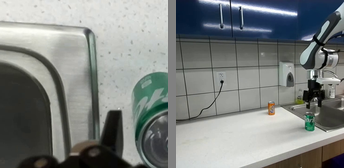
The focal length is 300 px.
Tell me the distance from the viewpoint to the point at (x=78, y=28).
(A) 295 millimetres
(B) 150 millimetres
A
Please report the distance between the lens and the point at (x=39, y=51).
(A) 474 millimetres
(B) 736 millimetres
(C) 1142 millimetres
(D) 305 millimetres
D
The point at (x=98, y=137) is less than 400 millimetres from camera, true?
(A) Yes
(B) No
A
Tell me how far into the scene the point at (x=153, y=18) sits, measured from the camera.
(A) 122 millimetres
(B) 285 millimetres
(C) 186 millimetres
B
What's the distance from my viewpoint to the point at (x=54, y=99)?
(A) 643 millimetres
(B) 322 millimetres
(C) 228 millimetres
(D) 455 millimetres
B
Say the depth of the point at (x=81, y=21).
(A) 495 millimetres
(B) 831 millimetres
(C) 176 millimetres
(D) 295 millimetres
D
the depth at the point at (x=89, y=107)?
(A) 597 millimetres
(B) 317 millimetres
B
